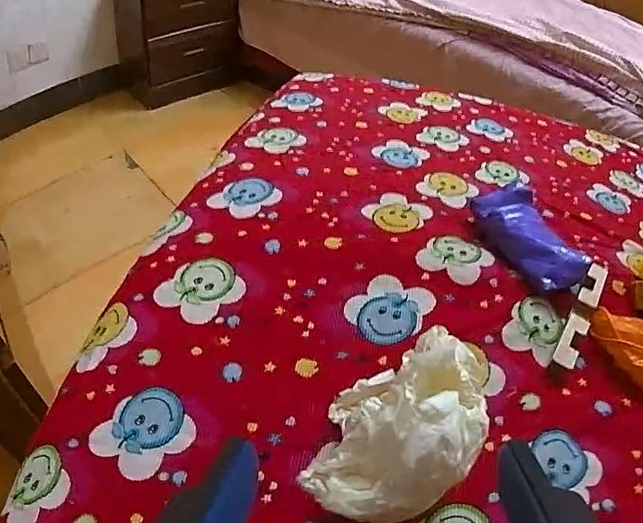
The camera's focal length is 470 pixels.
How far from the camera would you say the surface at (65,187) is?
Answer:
Depth: 1.293 m.
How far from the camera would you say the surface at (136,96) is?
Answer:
Depth: 1.735 m.
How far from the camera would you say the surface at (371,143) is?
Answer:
Depth: 0.330 m.
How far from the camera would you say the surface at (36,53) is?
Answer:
Depth: 1.492 m.
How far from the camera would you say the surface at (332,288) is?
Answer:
Depth: 0.219 m.
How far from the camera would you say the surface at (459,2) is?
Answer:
Depth: 1.143 m.
